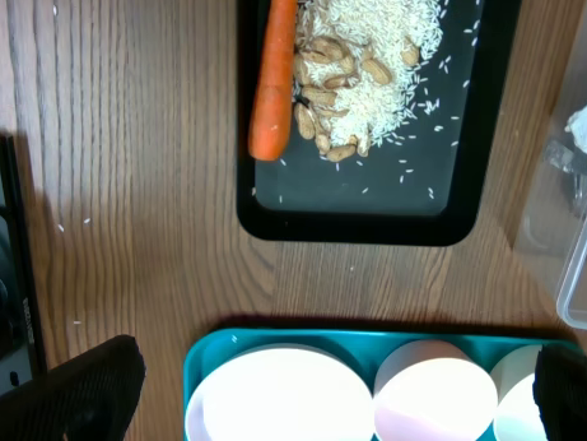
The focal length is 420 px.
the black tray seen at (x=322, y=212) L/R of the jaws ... Left.
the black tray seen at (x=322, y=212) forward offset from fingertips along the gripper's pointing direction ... 25 centimetres.
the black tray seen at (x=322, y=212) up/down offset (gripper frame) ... 8 centimetres down.
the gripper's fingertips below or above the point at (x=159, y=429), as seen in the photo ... Above.
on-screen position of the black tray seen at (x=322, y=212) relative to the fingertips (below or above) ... Above.
